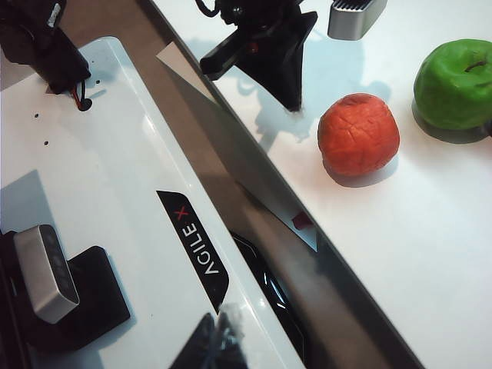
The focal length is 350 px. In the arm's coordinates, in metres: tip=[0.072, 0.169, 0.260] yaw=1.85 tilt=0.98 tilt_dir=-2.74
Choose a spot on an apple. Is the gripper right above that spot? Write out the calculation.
Apple: pixel (453, 82)
Going straight down, the gripper lands at: (289, 333)
Offset right in the picture ≈ 0.149 m
Offset up in the picture ≈ 0.197 m
Picture right, in the arm's axes = (cos(yaw), sin(yaw)) = (cos(1.85), sin(1.85)) = (-0.276, 0.961)
Picture up, in the arm's axes = (-sin(yaw), cos(yaw)) = (-0.961, -0.276)
Move = offset right × picture right + offset up × picture up = 0.149 × (-0.276, 0.961) + 0.197 × (-0.961, -0.276) = (-0.230, 0.089) m
Target = tip + move = (0.072, 0.169) + (-0.230, 0.089) = (-0.158, 0.258) m
Length of the move = √((-0.230)² + 0.089²) = 0.247 m
Lined up (within 0.02 m)? 0.247 ≥ 0.02, so no
